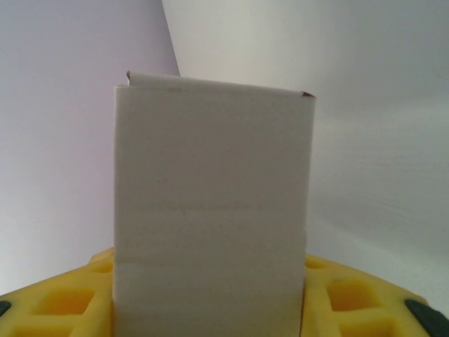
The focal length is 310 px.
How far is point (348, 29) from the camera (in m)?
0.184
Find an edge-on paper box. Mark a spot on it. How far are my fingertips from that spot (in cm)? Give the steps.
Where the fingertips would meet: at (200, 263), depth ≈ 9.4 cm
Edge-on paper box: at (212, 155), depth ≈ 6.4 cm
Ahead = object depth - fingertip depth = 6.4 - 9.4 = -3.0 cm
Right of the fingertips ≈ 0.2 cm
Down from the fingertips ≈ -3.4 cm
Distance = √(ahead² + right² + down²) = √((-3.0)² + 0.2² + (-3.4)²) = 4.5 cm
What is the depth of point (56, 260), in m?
0.756
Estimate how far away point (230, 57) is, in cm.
38.6
